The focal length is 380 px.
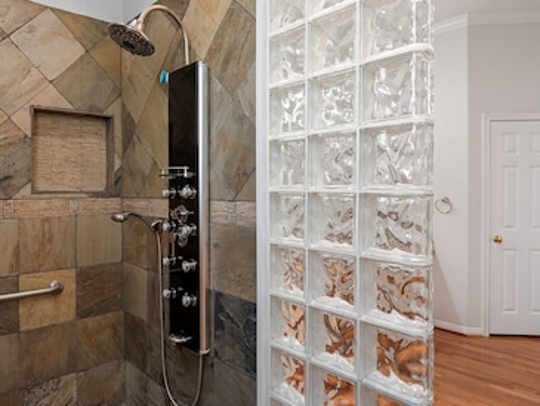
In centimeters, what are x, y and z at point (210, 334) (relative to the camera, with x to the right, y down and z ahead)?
(-27, 57, 165)

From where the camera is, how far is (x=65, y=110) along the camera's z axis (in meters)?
1.97

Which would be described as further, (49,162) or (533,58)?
(533,58)

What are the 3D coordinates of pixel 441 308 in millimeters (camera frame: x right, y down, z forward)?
(1674, 1054, 4090)

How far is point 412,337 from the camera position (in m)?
1.09

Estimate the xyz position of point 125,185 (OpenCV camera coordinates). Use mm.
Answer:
(-872, -102, 2193)

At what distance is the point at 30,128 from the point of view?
72.7 inches

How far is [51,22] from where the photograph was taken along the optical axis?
6.26ft

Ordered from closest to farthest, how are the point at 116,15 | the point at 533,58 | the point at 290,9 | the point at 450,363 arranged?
1. the point at 290,9
2. the point at 116,15
3. the point at 450,363
4. the point at 533,58

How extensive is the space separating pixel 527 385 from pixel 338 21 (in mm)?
2884

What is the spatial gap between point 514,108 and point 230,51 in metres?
3.32

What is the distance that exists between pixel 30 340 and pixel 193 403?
923 millimetres

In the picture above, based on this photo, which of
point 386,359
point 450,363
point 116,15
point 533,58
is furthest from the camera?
point 533,58

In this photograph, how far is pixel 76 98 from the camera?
201 centimetres

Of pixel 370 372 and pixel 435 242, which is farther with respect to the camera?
pixel 435 242

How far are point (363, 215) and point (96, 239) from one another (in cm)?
159

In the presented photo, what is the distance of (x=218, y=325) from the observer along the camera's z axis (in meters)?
1.62

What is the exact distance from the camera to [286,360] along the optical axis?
1423 millimetres

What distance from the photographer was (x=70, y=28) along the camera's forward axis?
6.50ft

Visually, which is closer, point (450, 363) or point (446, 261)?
point (450, 363)

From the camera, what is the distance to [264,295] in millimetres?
1444

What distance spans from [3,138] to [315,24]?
1576mm

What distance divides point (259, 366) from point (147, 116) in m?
1.38
